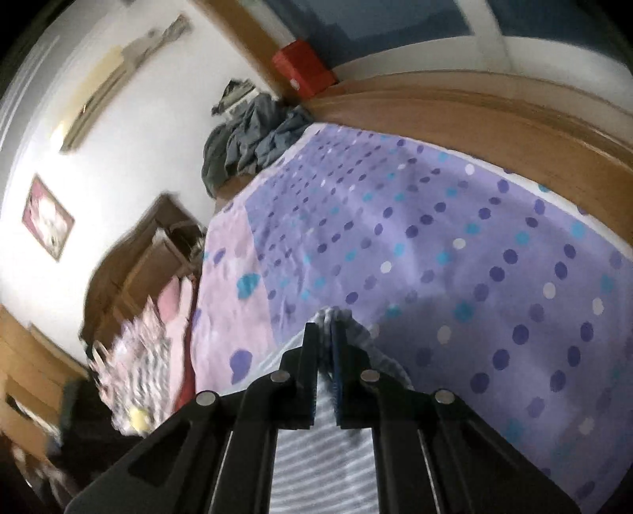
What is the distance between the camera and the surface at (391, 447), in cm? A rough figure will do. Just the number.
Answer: 4
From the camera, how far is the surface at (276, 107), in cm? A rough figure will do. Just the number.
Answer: 63
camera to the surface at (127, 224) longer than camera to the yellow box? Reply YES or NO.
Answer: Not in view.
